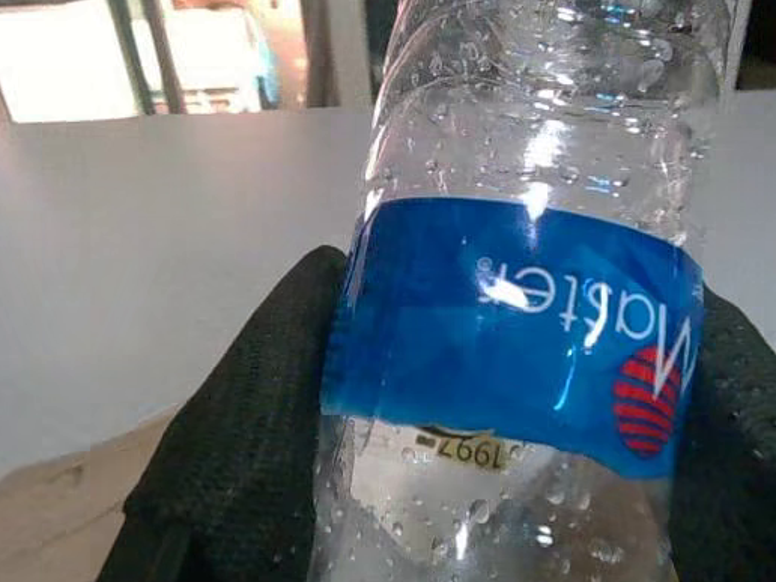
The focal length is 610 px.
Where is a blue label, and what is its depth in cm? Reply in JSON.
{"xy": [503, 318], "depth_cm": 6.4}
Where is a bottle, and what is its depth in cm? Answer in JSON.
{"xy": [512, 354], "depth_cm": 6.3}
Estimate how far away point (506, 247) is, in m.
0.07
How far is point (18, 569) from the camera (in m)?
0.18
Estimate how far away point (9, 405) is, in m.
0.25
